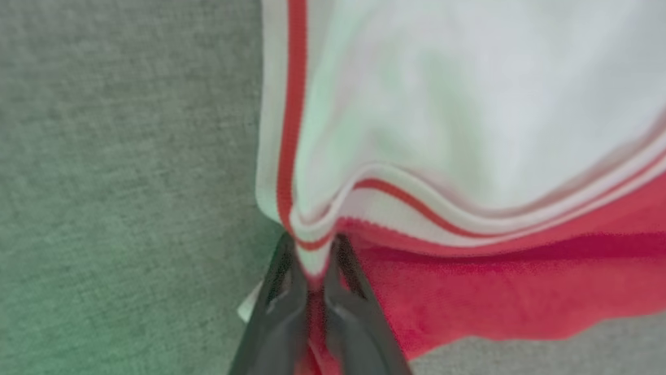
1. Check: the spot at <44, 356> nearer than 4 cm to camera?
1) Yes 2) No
2
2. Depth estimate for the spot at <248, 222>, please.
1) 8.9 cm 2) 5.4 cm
1
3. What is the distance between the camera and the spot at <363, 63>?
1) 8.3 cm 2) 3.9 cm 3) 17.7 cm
1
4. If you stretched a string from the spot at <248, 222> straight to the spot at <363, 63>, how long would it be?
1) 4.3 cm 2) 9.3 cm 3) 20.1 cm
1
